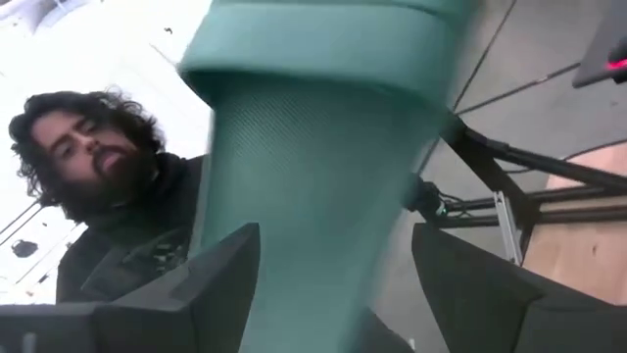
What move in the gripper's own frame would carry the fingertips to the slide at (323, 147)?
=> Move 0.5 cm left, 1.9 cm up and 4.2 cm forward.
